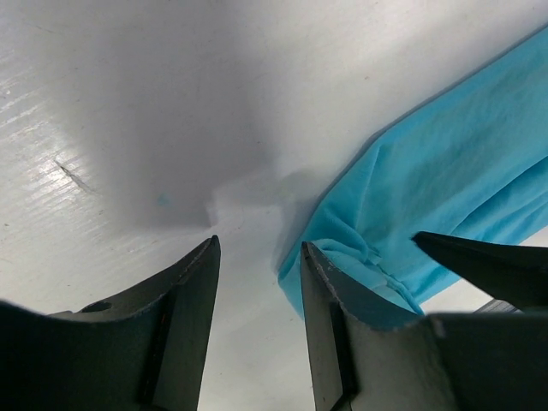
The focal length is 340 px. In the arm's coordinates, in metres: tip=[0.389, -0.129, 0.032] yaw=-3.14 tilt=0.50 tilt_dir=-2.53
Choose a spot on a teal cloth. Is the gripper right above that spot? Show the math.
Teal cloth: pixel (459, 169)
Spot straight below the gripper: (242, 219)
Error right in the picture ≈ 0.143 m
Error up in the picture ≈ 0.002 m
Picture right, in the arm's axes = (cos(yaw), sin(yaw)) = (cos(-3.14), sin(-3.14)) = (-1.000, -0.002)
Picture up, in the arm's axes = (-sin(yaw), cos(yaw)) = (0.002, -1.000)
Move = error right · picture right + error up · picture up = 0.143 · (-1.000, -0.002) + 0.002 · (0.002, -1.000) = (-0.143, -0.002) m
Target = tip + move = (0.389, -0.129) + (-0.143, -0.002) = (0.246, -0.131) m
Length of the move = √((-0.143)² + (-0.002)²) = 0.143 m
Lined up (within 0.02 m)? 0.143 ≥ 0.02, so no
